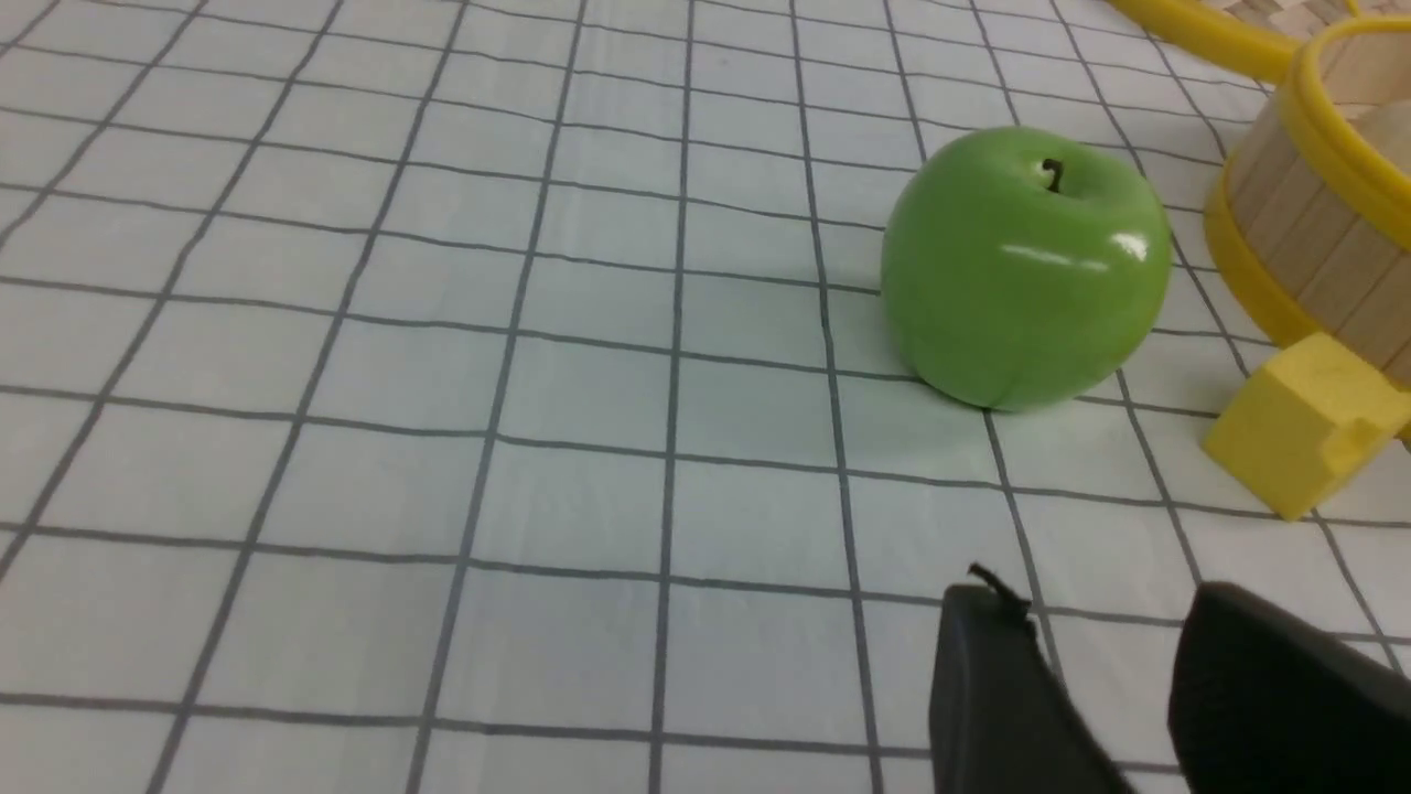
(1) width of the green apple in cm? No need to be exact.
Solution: roughly 8 cm
